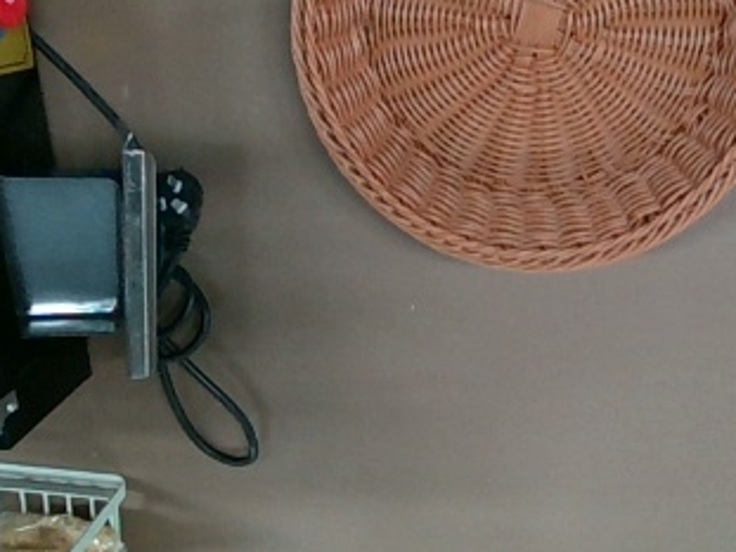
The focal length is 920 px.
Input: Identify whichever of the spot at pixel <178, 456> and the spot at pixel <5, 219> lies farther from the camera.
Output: The spot at pixel <178, 456>
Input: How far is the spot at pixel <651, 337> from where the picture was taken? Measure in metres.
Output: Roughly 0.624 m
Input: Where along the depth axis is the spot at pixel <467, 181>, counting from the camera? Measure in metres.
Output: Roughly 0.590 m
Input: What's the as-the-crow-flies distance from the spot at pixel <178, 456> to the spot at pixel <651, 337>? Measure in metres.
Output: Roughly 0.370 m
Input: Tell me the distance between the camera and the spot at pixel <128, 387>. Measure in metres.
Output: Roughly 0.718 m
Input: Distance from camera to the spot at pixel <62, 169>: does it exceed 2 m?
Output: No
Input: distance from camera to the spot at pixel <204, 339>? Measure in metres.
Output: Roughly 0.691 m
